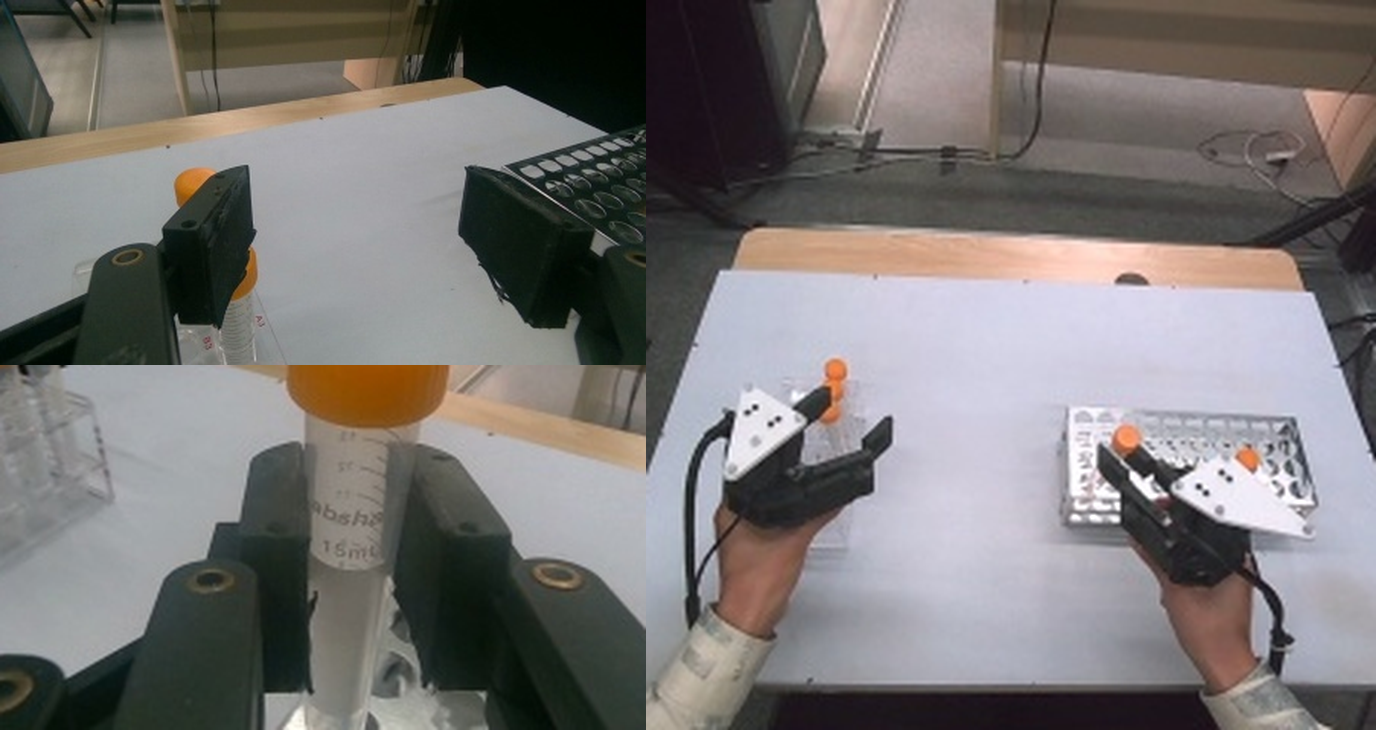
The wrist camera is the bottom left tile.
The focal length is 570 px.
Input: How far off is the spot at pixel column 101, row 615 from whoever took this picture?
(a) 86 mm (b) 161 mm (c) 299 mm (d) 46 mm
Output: c
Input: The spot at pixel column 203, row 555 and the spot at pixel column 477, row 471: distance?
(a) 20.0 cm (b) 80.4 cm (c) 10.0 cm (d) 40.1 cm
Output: a
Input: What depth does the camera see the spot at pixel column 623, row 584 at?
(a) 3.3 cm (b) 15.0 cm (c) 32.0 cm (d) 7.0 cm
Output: c
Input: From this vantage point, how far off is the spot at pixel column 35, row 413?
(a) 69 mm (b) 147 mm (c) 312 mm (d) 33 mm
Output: c
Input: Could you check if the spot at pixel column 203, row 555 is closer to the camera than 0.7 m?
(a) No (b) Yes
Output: b
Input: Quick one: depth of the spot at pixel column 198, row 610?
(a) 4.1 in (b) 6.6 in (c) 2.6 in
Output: c
